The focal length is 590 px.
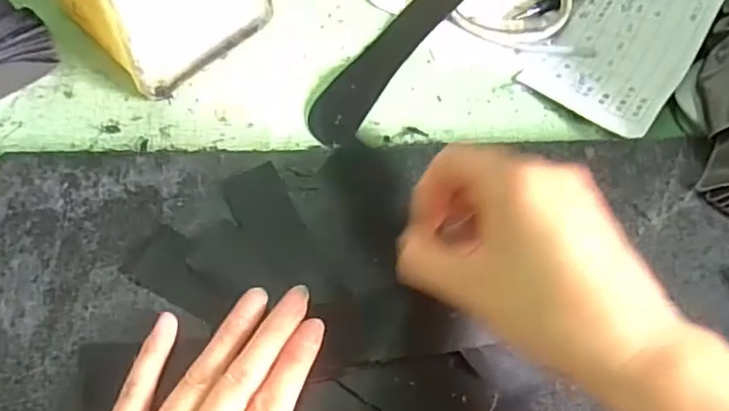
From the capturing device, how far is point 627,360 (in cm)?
21.4

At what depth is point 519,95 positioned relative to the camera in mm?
418

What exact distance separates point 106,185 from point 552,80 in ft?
0.997

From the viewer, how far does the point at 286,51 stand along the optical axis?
1.384 feet

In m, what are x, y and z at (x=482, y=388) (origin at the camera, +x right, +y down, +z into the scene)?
(0.059, 0.092, 0.302)

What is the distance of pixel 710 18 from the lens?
0.385m

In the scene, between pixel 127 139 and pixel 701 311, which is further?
pixel 127 139

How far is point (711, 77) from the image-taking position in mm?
382

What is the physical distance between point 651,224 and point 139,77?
1.054ft

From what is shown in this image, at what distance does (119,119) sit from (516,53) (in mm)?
280

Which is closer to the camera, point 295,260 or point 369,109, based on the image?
point 295,260

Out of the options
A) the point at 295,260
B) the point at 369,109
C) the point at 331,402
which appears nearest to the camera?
the point at 331,402

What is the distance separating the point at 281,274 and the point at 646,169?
230mm

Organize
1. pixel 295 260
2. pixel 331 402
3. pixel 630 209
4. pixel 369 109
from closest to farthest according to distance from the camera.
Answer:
pixel 331 402 < pixel 295 260 < pixel 630 209 < pixel 369 109

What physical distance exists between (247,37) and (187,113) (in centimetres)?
7.3

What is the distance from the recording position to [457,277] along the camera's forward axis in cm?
25.6

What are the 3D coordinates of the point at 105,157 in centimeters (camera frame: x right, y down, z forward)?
(-15.2, -2.8, 34.6)

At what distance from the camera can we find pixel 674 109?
0.415 meters

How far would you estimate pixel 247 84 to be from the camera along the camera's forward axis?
0.408 m

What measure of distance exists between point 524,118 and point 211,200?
0.218 m

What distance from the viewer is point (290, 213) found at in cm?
33.7

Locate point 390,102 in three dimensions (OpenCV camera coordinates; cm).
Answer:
(1.7, -7.0, 40.6)

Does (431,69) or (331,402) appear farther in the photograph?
(431,69)
